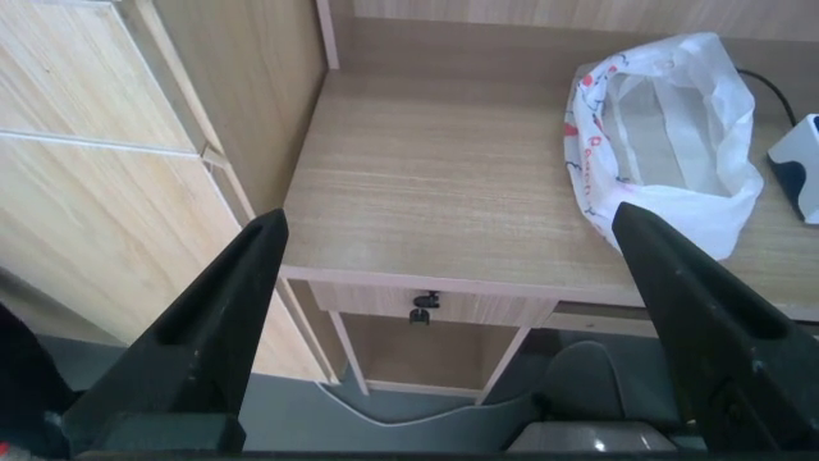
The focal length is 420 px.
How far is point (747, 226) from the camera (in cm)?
48.0
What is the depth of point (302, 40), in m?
0.53
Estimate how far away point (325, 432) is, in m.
1.01
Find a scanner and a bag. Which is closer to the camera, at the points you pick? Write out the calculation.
Scanner: at (799, 153), depth: about 48.4 cm
Bag: at (659, 128), depth: about 55.6 cm
Compare the depths: 48.4 < 55.6
Closer: scanner
